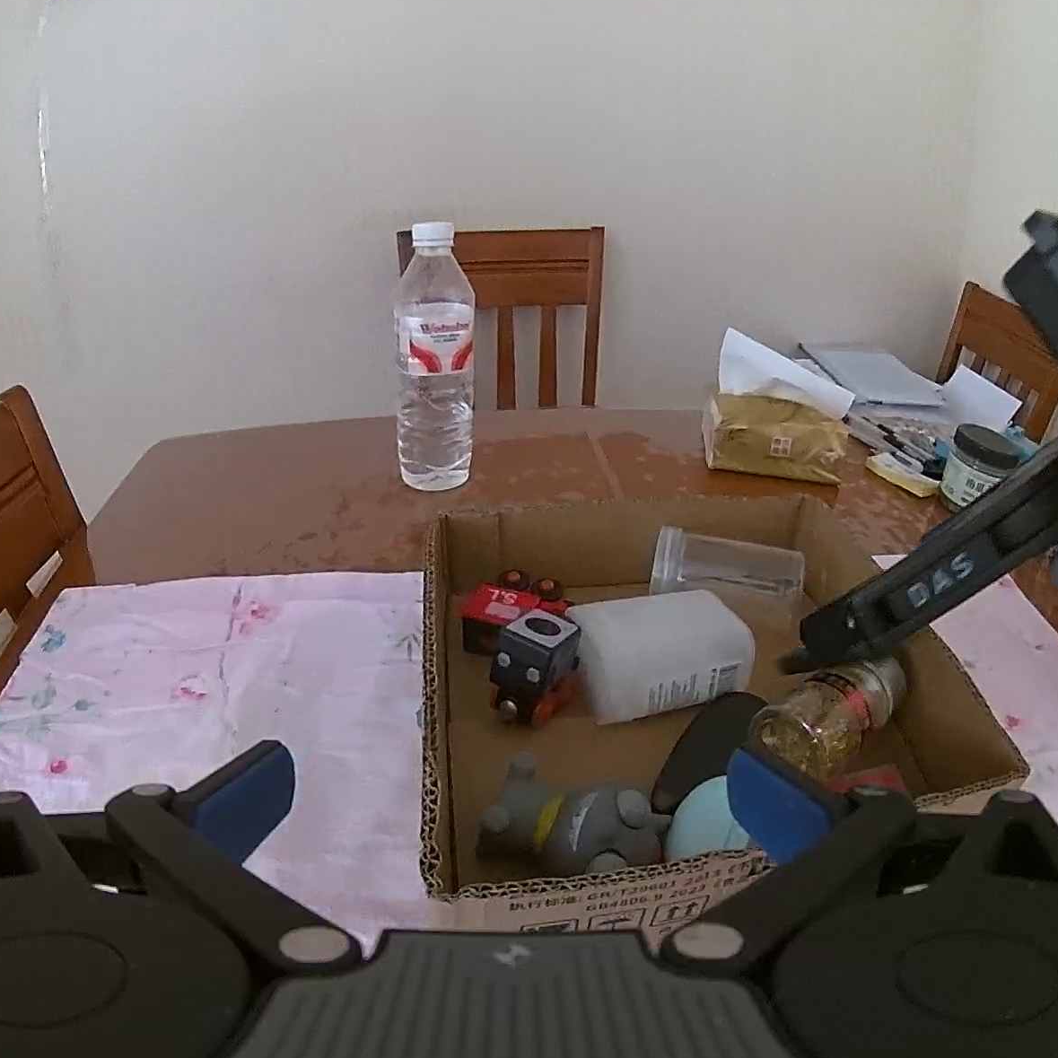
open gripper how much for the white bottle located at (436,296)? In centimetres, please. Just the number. 5.9
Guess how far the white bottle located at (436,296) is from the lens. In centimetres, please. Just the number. 46.9
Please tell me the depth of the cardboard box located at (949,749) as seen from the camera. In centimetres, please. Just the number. 27.0
